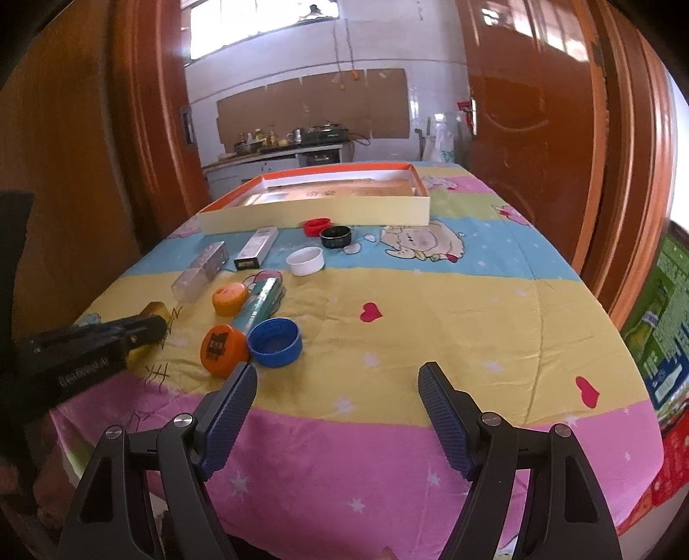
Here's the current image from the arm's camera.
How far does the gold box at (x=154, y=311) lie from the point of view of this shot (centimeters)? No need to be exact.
17

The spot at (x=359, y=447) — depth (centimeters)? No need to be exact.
10

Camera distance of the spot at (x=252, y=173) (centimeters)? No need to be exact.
184

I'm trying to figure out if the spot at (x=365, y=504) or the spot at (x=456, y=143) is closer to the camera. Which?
spot at (x=365, y=504)

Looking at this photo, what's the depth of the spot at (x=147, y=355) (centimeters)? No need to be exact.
15

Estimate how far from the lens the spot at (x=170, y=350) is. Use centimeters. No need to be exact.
16

